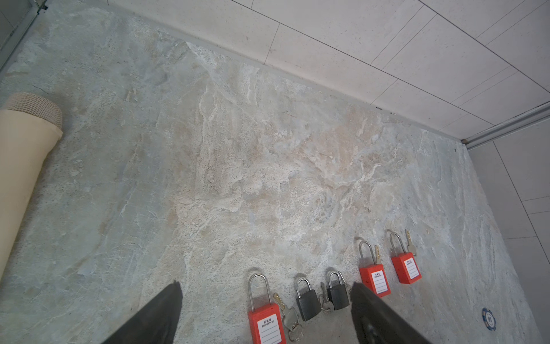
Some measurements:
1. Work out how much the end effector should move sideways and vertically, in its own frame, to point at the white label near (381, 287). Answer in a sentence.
The gripper should go 20.1 cm right and 20.8 cm down.
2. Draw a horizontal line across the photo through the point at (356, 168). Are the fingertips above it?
No.
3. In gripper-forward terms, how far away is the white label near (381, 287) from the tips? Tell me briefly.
About 15.4 cm.
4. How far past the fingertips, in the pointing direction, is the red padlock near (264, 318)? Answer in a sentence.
The red padlock near (264, 318) is 8.6 cm ahead.
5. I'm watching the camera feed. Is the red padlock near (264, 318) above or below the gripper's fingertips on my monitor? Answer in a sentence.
The red padlock near (264, 318) appears below the gripper's fingertips in the picture.
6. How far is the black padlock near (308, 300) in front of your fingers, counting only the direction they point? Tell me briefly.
About 11.9 cm.
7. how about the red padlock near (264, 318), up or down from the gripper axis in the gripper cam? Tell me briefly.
Direction: down.
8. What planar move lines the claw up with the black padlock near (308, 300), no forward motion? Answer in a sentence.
Slide 6.6 cm right and 18.4 cm down.
